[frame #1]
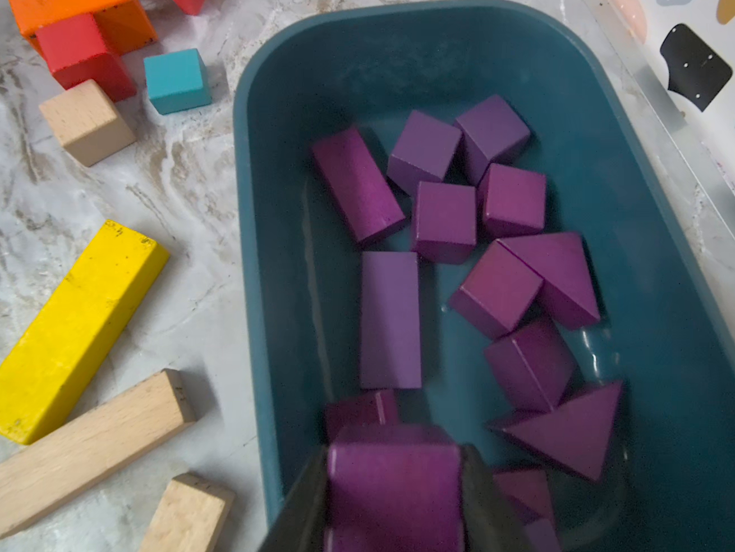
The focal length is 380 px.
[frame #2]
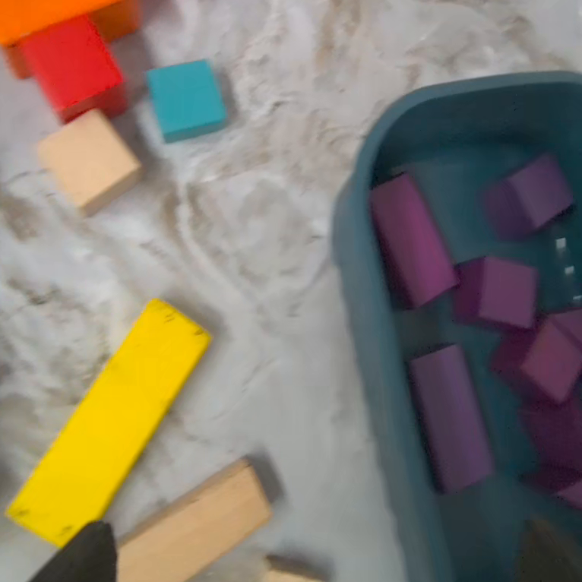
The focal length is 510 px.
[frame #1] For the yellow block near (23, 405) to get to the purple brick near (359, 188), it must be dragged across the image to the right.
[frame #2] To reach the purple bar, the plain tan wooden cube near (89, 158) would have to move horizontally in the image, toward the right.
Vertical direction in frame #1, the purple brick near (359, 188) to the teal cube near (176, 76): up.
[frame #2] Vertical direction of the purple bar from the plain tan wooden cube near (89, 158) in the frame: down
